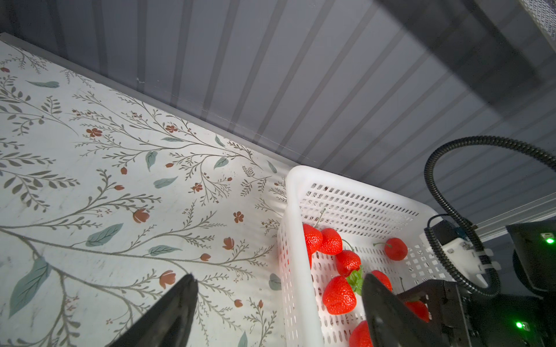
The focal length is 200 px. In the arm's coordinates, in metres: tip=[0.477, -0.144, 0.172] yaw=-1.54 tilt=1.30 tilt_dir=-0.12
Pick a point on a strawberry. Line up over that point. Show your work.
Strawberry: at (338, 297)
Where the gripper would land: (204, 333)
Gap right in the picture: about 0.148 m
Gap up in the picture: about 0.039 m
Picture right, in the arm's axes = (cos(yaw), sin(yaw)) = (cos(-1.54), sin(-1.54)) = (0.031, -1.000)
Picture up, in the arm's axes = (-sin(yaw), cos(yaw)) = (1.000, 0.031)
Move = gap right * picture right + gap up * picture up = 0.148 * (0.031, -1.000) + 0.039 * (1.000, 0.031) = (0.044, -0.147) m
New position = tip + move = (0.477, -0.144) + (0.044, -0.147) = (0.521, -0.291) m
Distance to move = sqrt(0.044^2 + (-0.147)^2) = 0.153 m
Lined up already (within 0.02 m)? 0.153 >= 0.02, so no
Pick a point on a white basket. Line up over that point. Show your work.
White basket: at (371, 214)
Where the gripper would land: (204, 333)
Gap right in the picture: about 0.223 m
Gap up in the picture: about 0.156 m
Picture right, in the arm's axes = (cos(yaw), sin(yaw)) = (cos(-1.54), sin(-1.54)) = (0.031, -1.000)
Picture up, in the arm's axes = (-sin(yaw), cos(yaw)) = (1.000, 0.031)
Move = gap right * picture right + gap up * picture up = 0.223 * (0.031, -1.000) + 0.156 * (1.000, 0.031) = (0.163, -0.218) m
New position = tip + move = (0.477, -0.144) + (0.163, -0.218) = (0.640, -0.362) m
Distance to move = sqrt(0.163^2 + (-0.218)^2) = 0.272 m
Lined up already (within 0.02 m)? 0.272 >= 0.02, so no
